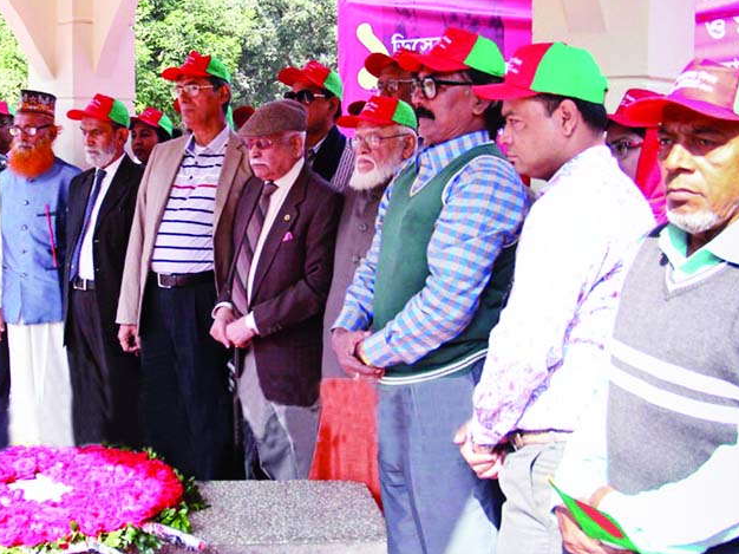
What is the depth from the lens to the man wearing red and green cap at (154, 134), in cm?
636.3
